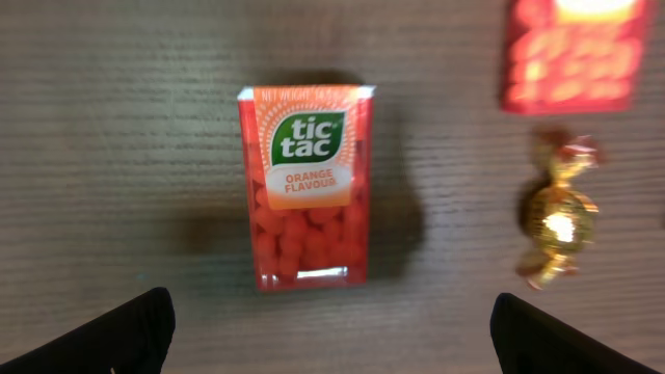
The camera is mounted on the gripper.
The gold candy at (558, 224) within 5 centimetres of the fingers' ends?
no
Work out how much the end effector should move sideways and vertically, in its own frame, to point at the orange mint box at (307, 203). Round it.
left: 1 centimetre, up: 3 centimetres
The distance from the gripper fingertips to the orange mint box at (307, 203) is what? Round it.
around 3 centimetres
